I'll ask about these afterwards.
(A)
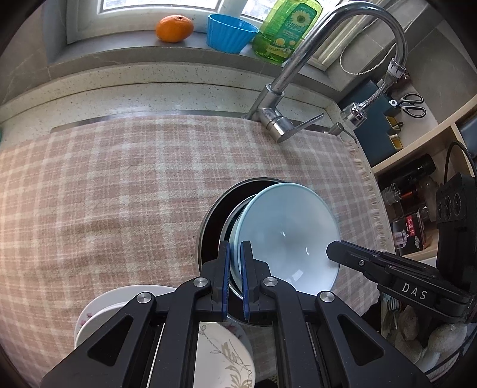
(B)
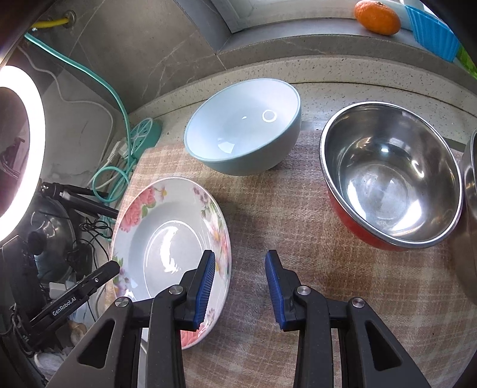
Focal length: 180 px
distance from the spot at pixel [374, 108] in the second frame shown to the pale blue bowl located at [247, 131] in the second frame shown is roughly 12.2 centimetres
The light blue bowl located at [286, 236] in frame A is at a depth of 16.0 centimetres.
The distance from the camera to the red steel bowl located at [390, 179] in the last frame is 11.6 centimetres.
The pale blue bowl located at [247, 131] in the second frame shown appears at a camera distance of 17.5 centimetres.
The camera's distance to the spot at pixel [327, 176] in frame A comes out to 33.9 centimetres.
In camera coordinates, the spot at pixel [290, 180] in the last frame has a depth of 16.4 centimetres.
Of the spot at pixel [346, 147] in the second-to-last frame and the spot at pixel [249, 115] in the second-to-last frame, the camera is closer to the spot at pixel [249, 115] in the second-to-last frame.
